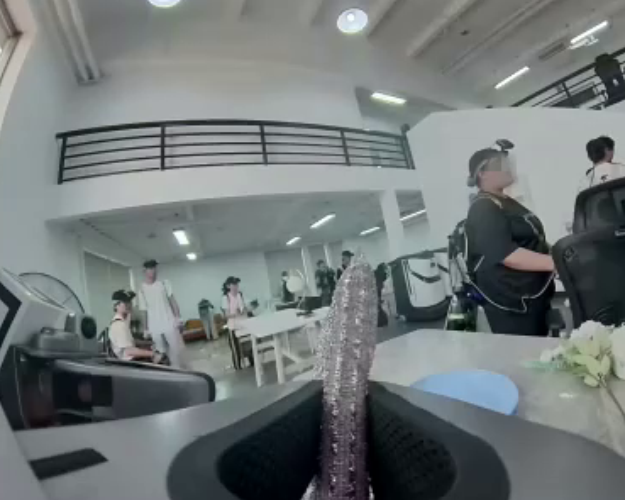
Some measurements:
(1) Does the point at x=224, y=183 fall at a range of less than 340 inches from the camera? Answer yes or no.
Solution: Yes.
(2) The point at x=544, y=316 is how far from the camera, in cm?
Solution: Maybe 95.0 centimetres.
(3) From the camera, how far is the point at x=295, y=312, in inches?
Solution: That's 89.6 inches.
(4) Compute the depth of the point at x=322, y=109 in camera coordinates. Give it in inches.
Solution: It's 170.4 inches away.
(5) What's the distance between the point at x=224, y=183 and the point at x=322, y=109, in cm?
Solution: It comes to 226.9 centimetres.
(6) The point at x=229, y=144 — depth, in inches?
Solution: I'd say 146.1 inches.
